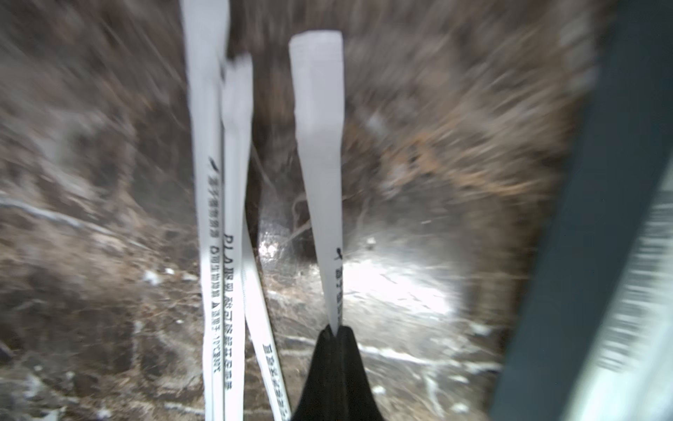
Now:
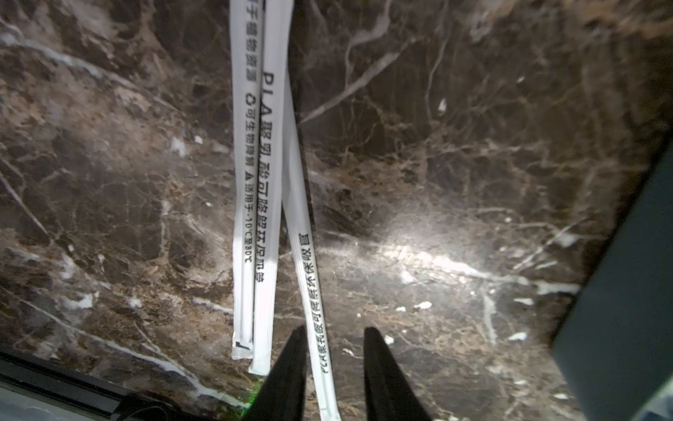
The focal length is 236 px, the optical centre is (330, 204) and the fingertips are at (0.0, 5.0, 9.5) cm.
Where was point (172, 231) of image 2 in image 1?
[144, 346]
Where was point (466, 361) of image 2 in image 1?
out of view
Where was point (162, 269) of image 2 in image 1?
[133, 380]
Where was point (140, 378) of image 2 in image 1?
out of view
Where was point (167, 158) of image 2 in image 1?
[140, 286]
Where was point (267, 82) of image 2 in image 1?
[228, 241]
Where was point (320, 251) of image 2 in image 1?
[283, 353]
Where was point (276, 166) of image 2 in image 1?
[238, 298]
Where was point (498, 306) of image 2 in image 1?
[439, 385]
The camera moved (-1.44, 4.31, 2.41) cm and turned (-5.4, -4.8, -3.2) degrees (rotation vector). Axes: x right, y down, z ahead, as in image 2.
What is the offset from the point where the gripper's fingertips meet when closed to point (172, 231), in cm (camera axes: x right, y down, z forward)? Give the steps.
In image 1: (144, 346)
Lens distortion: small, but non-square pixels can throw off triangulation
Depth ~ 12.5 cm
Right of the camera = (x - centre x) * depth / focal length = (172 - 330) * 12.5 / 236 = -8.4 cm
Down from the camera = (y - centre y) * depth / focal length = (231 - 204) * 12.5 / 236 = 1.4 cm
From the fingertips = (right, down, depth) - fingertips = (-8.4, 1.4, 12.5) - (0.0, 5.0, 9.5) = (-8.4, -3.6, 3.0) cm
If I closed now, would that point be between the fingertips? no
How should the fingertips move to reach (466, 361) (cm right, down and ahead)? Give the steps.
In image 1: out of view, so can't triangulate
Depth ~ 13.7 cm
Right of the camera ~ 7.9 cm
Down from the camera ~ 8.6 cm
From the fingertips = (right, down, depth) - fingertips = (7.9, 8.6, 13.7) - (0.0, 5.0, 9.5) = (7.9, 3.6, 4.2) cm
If I closed now, would that point be between the fingertips? no
